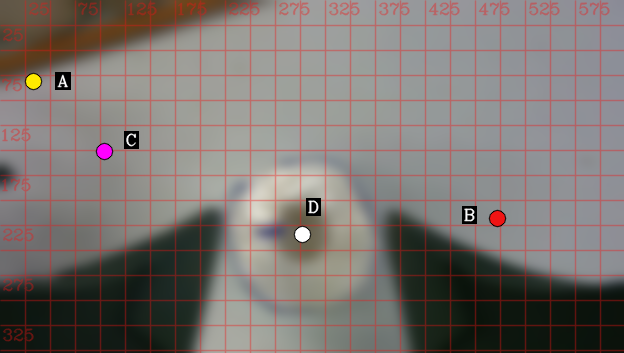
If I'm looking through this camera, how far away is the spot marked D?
Its depth is about 22.1 cm.
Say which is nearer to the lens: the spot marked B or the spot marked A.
The closer one is the spot marked B.
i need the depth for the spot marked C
35.8 cm, roughly.
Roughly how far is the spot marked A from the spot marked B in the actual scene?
About 55.6 cm, straight-line.
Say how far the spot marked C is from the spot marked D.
Approximately 27.4 cm.
